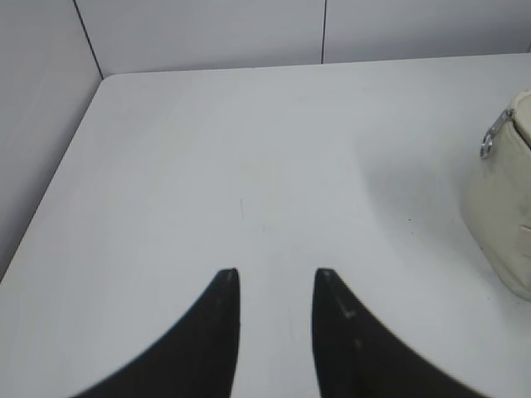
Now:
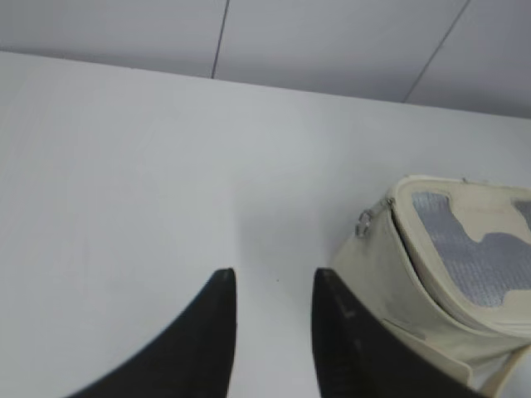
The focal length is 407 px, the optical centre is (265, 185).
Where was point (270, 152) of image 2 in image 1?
[384, 115]
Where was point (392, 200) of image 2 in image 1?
[512, 111]
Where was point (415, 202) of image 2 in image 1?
out of view
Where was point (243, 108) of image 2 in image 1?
[353, 82]
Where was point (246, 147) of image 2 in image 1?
[359, 113]
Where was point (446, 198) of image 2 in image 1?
out of view
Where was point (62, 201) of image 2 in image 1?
[213, 171]
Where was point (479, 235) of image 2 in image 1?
out of view
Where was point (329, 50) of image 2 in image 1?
[433, 14]
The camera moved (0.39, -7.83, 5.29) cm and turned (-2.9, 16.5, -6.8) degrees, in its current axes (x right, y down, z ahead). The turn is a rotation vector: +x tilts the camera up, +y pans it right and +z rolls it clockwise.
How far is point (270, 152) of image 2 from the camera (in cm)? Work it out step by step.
Same point in image 1: (384, 115)
Lens distortion: small
Without the rotation = (384, 115) rotated by (2.9, -16.5, 6.8) degrees = (273, 104)
Disparity in y = 104 − 152 = -48 px
Pixels from centre = 104 − 185 = -81 px
Depth = (focal length × move down − pixels from centre × move ahead) / disparity = (407 × (-7.83) − (-81) × 5.29) / (-48) = (-3186.81 − (-428.49)) / (-48) = -2758.32 / (-48) = 57.5 cm
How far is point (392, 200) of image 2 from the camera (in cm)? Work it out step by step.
Same point in image 1: (512, 111)
Lens distortion: small
Without the rotation = (512, 111) rotated by (2.9, -16.5, 6.8) degrees = (381, 120)
Disparity in y = 120 − 200 = -80 px
Pixels from centre = 120 − 185 = -65 px
Depth = (focal length × move down − pixels from centre × move ahead) / disparity = (407 × (-7.83) − (-65) × 5.29) / (-80) = (-3186.81 − (-343.85)) / (-80) = -2842.96 / (-80) = 35.5 cm
